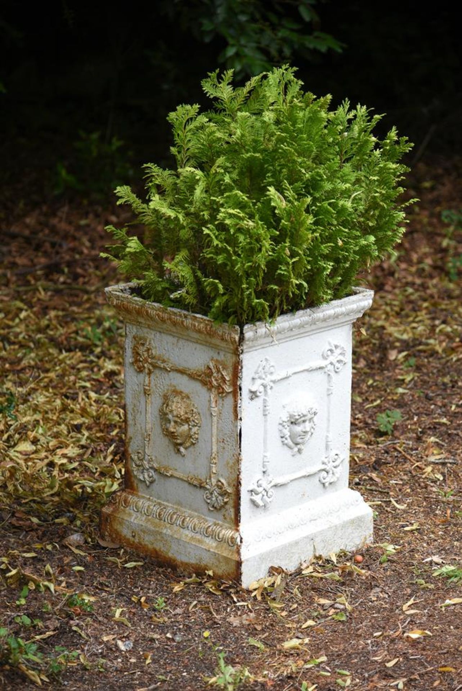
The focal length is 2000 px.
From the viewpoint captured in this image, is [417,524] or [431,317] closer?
[417,524]

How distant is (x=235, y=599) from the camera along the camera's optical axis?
7.23 m

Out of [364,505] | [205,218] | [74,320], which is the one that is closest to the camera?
[205,218]

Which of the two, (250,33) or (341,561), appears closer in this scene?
(341,561)

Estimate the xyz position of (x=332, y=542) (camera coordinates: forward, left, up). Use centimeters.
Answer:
(789, -40, -78)

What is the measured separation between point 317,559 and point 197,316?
4.41ft

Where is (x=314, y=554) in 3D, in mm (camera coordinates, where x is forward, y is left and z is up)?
(7789, -327, -815)

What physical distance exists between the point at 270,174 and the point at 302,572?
1.63 m

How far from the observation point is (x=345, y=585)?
7.58 metres

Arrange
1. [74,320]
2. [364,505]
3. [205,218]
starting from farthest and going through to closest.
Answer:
[74,320]
[364,505]
[205,218]

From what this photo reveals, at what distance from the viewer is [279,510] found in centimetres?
755

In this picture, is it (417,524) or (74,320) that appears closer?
(417,524)

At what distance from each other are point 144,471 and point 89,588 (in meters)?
0.56

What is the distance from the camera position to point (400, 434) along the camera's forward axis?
33.6ft

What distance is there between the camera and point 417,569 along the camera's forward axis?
780 centimetres

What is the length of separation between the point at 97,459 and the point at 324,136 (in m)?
2.82

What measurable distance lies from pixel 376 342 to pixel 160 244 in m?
5.31

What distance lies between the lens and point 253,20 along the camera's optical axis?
46.1 ft

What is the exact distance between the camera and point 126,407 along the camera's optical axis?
25.6 ft

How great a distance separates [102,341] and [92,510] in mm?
3677

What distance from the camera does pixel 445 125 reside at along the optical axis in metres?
19.5

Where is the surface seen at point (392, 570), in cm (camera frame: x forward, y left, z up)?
(780, -63, -88)

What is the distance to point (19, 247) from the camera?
48.3 feet
